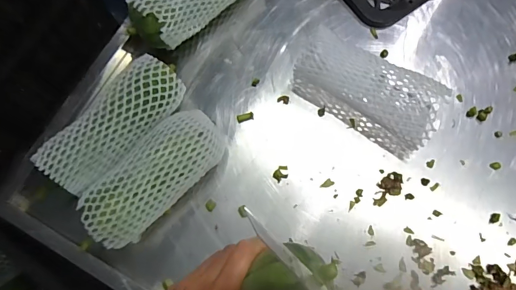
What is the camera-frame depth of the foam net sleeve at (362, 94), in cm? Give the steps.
Edges: (297, 58), (437, 128)
Real size across the line of sight: about 20.0 cm
Apparent size = sqrt((437 - 297)^2 + (128 - 58)^2) = 157 px
Focal length: about 390 px
Depth = focal length * real size / apparent size = 390 * 20.0 / 157 = 49.7 cm
